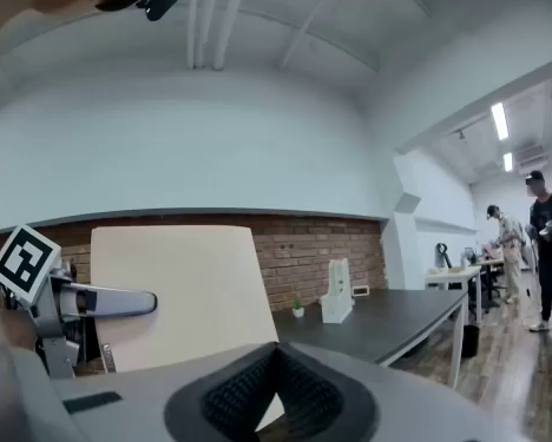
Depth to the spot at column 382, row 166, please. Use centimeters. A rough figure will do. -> 171
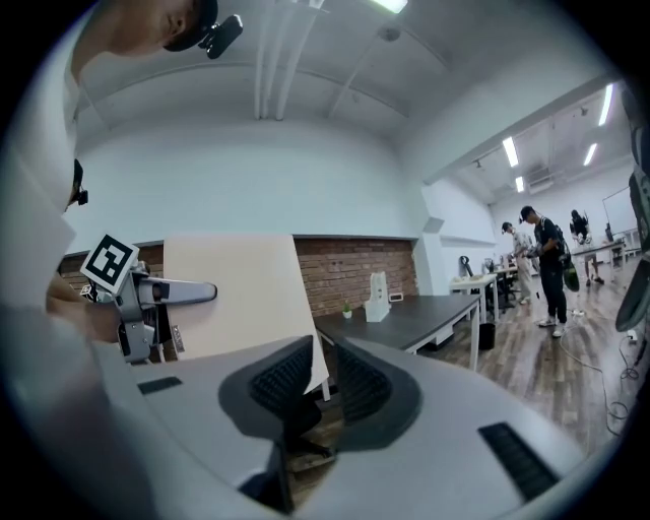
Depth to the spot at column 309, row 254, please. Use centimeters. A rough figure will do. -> 129
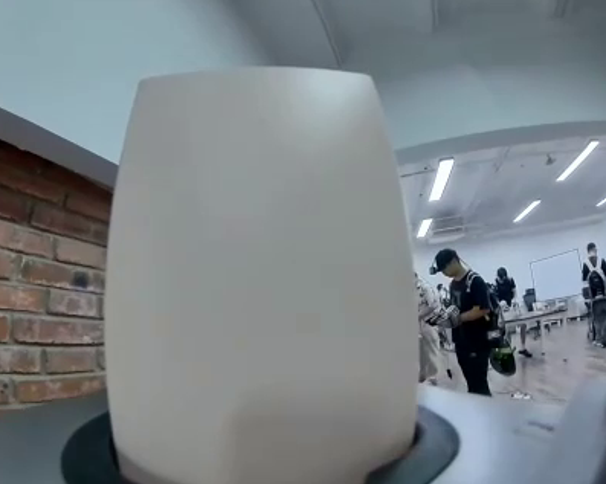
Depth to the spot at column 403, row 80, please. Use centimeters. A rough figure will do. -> 160
